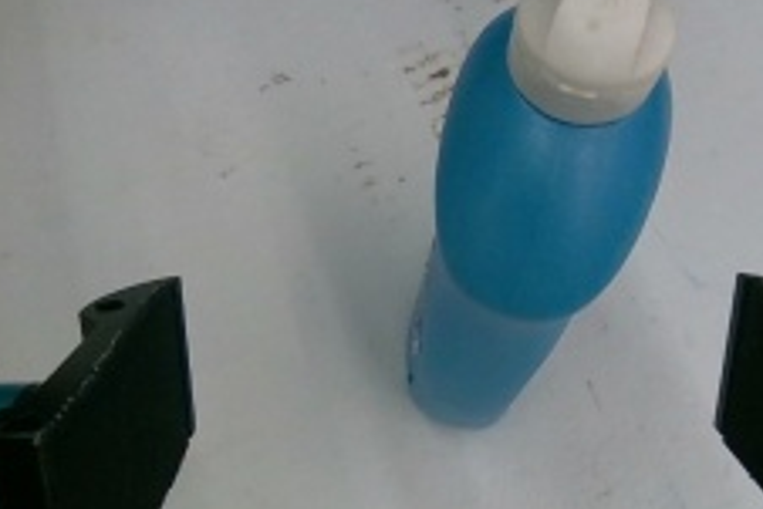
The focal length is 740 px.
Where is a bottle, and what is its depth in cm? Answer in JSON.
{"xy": [558, 109], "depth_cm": 14.8}
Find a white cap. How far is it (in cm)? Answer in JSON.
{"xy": [595, 32], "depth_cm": 13.6}
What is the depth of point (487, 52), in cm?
16.4
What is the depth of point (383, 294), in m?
0.32
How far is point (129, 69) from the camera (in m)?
0.37
